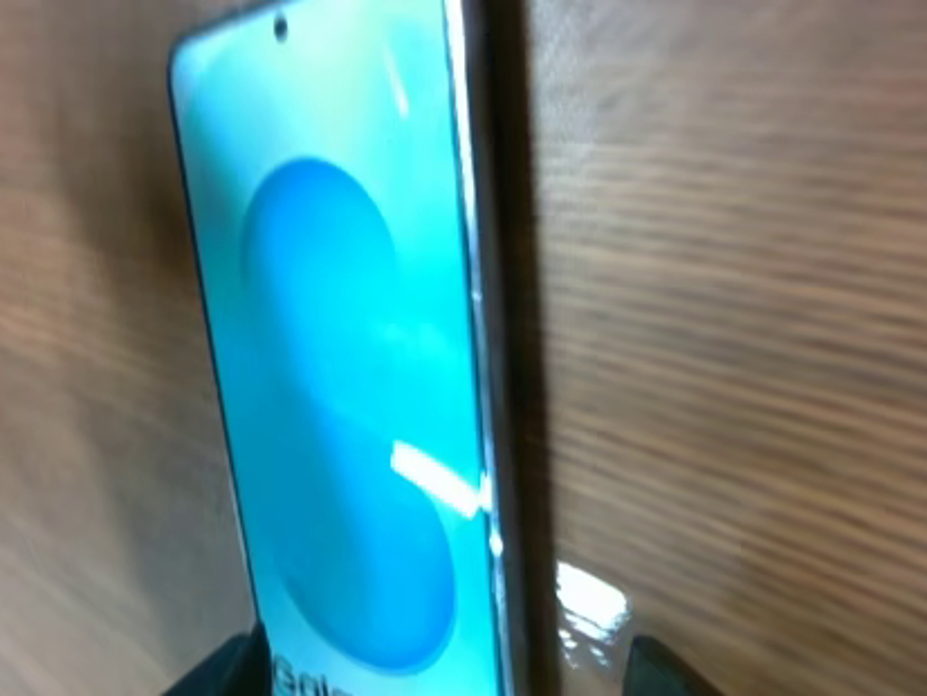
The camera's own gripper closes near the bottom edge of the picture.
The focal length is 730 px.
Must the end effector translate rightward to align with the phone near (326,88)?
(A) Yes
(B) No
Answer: B
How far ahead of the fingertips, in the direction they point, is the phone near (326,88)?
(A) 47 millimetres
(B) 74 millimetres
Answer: A
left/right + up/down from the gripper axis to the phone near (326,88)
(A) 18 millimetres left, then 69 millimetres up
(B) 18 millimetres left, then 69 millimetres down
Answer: A
